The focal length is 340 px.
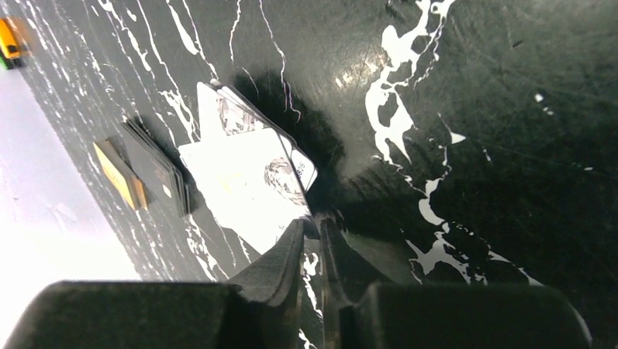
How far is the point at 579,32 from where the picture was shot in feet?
0.214

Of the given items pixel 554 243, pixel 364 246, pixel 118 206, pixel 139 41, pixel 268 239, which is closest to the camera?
pixel 554 243

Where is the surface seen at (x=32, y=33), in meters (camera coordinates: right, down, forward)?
(-0.376, -0.192, 0.465)

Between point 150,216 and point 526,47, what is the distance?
43.8cm

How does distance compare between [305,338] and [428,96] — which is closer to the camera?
[428,96]

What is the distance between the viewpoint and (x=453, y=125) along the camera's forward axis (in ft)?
0.301

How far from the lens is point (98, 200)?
0.747 metres

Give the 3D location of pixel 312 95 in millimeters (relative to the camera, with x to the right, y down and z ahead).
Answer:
(1, -29, 126)

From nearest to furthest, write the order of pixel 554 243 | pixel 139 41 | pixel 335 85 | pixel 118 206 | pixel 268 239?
pixel 554 243 < pixel 335 85 < pixel 268 239 < pixel 139 41 < pixel 118 206

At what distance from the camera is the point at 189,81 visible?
0.636 feet

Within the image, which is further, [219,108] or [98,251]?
[98,251]

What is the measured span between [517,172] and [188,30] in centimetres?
16.0

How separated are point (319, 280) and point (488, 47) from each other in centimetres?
14.1

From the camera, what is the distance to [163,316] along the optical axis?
0.106ft

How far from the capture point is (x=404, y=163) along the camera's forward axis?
0.358 feet

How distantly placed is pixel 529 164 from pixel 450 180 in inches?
0.88

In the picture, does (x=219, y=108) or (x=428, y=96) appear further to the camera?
(x=219, y=108)

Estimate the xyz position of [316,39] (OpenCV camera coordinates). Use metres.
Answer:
(0.003, -0.046, 0.114)

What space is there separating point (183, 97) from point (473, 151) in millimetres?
175

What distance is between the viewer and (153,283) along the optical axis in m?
0.035

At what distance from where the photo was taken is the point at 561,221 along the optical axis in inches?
3.21

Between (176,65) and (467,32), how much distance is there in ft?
0.546

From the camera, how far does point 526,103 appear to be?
77mm
